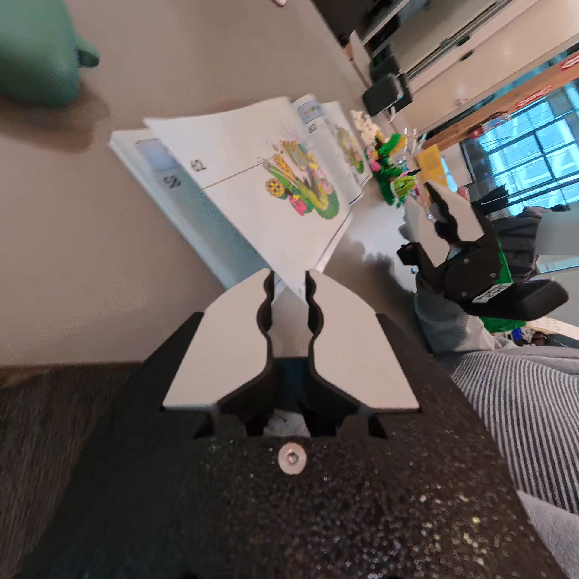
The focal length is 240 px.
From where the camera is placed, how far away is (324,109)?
1.117 ft

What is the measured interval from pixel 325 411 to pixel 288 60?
0.381 m

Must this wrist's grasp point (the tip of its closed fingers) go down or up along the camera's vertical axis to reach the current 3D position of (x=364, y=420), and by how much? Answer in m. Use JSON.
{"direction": "down", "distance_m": 0.042}

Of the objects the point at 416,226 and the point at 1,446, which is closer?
the point at 416,226

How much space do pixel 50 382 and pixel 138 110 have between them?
0.156m

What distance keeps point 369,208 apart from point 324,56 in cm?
25.8

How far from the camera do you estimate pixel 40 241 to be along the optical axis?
3.78 inches

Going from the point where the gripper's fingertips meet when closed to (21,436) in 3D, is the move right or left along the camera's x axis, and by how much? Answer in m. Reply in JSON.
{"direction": "left", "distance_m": 0.566}

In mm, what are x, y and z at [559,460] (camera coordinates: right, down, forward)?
(202, 128, 181)

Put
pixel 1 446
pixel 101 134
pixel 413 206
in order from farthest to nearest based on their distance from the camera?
pixel 1 446 → pixel 413 206 → pixel 101 134

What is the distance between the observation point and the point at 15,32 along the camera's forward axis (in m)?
0.085

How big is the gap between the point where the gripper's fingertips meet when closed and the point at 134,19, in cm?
18.7

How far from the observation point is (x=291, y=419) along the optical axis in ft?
0.578

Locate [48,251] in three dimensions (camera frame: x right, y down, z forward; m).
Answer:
(-0.096, -0.015, 0.097)

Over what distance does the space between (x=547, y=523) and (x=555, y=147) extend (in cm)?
643.6

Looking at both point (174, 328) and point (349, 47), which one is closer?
point (174, 328)

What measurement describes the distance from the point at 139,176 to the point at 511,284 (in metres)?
0.356

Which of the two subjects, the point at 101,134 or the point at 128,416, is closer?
the point at 128,416

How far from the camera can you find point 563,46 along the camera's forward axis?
3.478 meters

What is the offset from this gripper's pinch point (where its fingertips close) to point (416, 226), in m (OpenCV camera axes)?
(0.147, -0.064, 0.139)

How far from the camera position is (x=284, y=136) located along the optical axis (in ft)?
0.742

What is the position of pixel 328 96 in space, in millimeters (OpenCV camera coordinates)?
(58, -286, 361)

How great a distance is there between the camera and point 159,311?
122mm

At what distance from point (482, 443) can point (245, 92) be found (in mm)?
278

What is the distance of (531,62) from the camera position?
3.668 meters

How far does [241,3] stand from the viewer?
24.7 centimetres

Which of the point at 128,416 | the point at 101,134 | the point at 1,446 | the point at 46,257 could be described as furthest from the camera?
the point at 1,446
